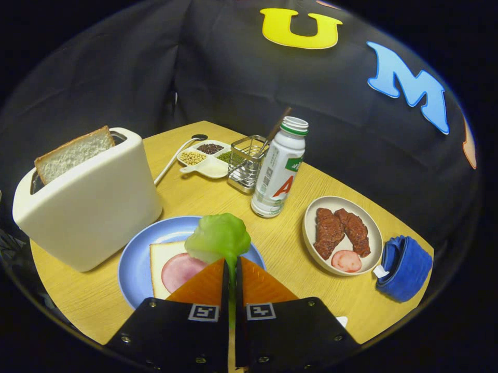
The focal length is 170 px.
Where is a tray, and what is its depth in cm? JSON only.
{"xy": [343, 233], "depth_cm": 25.5}
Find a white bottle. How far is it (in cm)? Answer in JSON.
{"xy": [279, 168], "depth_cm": 24.0}
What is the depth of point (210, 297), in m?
0.077
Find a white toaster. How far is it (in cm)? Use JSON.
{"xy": [94, 207], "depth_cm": 14.6}
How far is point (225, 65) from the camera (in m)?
0.460
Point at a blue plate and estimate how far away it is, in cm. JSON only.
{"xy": [136, 259], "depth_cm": 18.5}
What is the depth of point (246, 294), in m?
0.080
